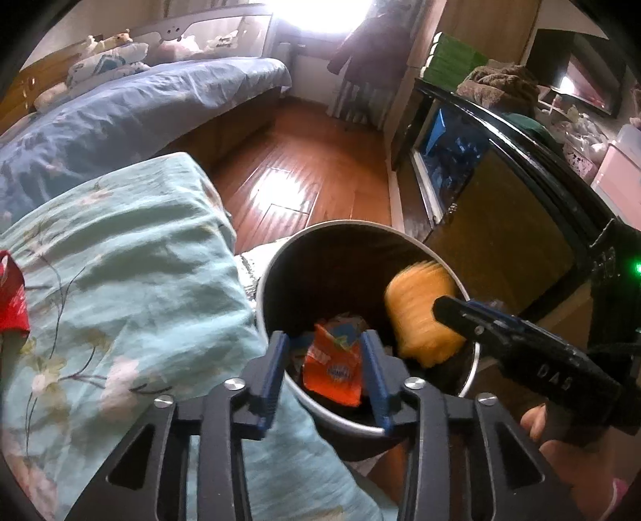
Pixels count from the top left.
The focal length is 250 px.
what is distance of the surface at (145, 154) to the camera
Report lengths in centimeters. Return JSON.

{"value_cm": 43.2}

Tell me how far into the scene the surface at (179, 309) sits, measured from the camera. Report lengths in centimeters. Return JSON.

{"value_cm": 13.1}

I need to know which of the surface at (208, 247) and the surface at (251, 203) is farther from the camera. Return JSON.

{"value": "surface at (251, 203)"}

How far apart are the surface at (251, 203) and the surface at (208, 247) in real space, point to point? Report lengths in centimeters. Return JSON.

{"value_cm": 87.9}

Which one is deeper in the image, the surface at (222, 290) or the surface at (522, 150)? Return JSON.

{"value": "surface at (522, 150)"}

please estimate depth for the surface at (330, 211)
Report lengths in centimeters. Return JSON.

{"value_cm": 106.0}

